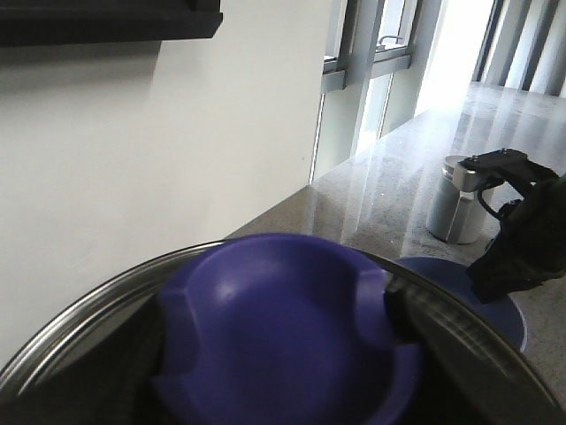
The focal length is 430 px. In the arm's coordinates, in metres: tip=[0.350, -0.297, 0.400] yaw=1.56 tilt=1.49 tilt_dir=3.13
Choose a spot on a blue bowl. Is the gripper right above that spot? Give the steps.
Blue bowl: at (279, 336)
Where the gripper would land: (282, 318)
Error right in the picture ≈ -0.002 m
Error up in the picture ≈ -0.015 m
Picture right, in the arm's axes = (cos(yaw), sin(yaw)) = (cos(1.56), sin(1.56)) = (0.011, 1.000)
Picture up, in the arm's axes = (-sin(yaw), cos(yaw)) = (-1.000, 0.011)
Move = error right × picture right + error up × picture up = -0.002 × (0.011, 1.000) + (-0.015) × (-1.000, 0.011) = (0.015, -0.002) m
New position = tip + move = (0.350, -0.297) + (0.015, -0.002) = (0.365, -0.299) m
Distance to move = √(0.015² + (-0.002)²) = 0.015 m
Lined up (within 0.02 m)? 0.015 < 0.02, so yes
